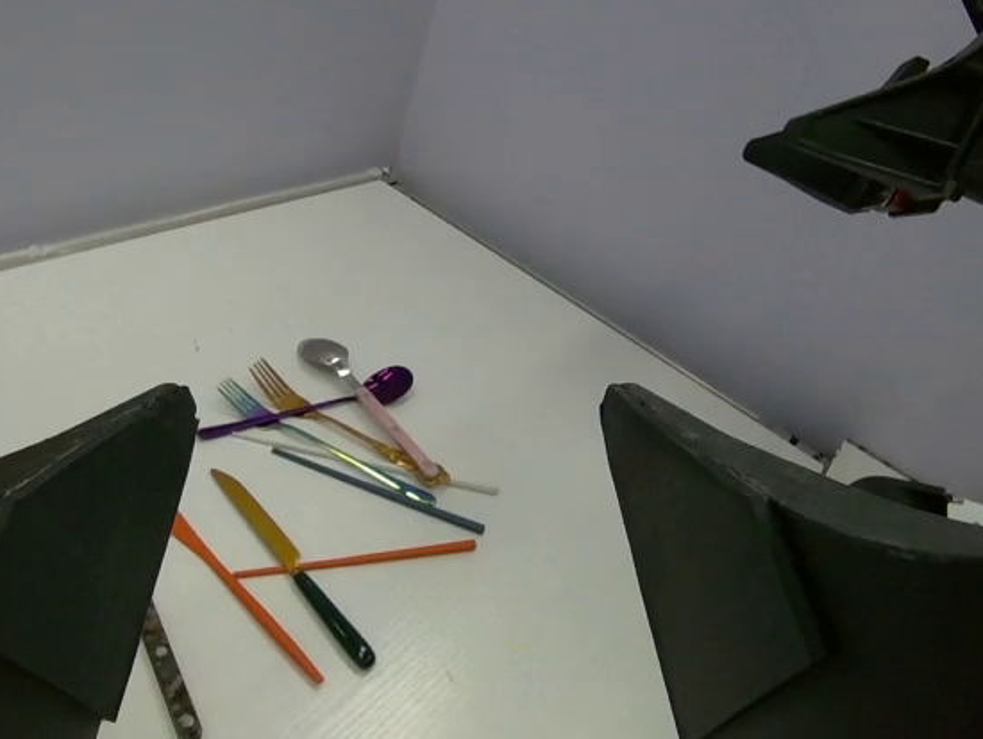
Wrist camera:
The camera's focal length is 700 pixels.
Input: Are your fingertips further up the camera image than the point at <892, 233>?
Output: no
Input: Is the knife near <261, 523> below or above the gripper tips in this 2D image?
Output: below
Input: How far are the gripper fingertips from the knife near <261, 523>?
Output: 410 millimetres
